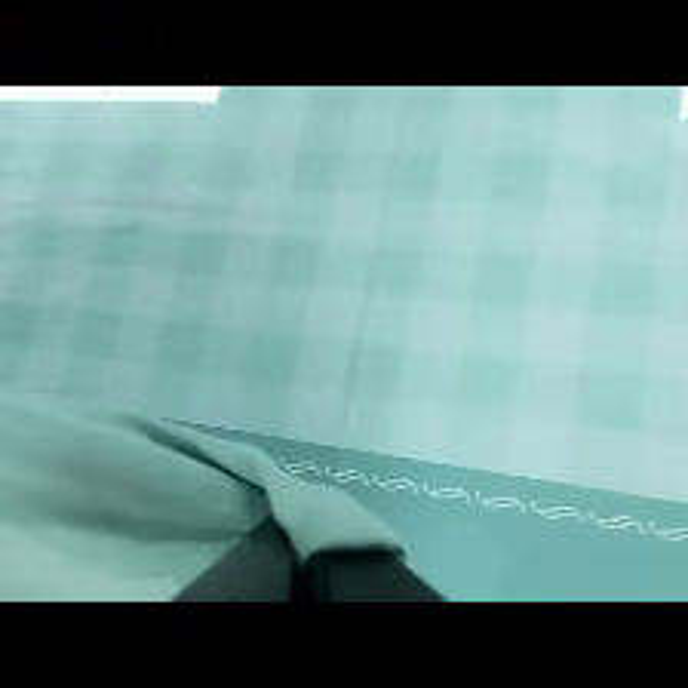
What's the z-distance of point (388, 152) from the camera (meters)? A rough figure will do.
It's roughly 0.55 meters from the lens.

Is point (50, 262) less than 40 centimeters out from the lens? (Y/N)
N.

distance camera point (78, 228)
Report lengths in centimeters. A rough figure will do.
Roughly 60 centimeters from the viewpoint.

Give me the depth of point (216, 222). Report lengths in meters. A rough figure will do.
Close to 0.57 meters.

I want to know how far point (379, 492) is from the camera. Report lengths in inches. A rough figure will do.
19 inches or so.

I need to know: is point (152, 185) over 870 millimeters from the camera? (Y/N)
N.

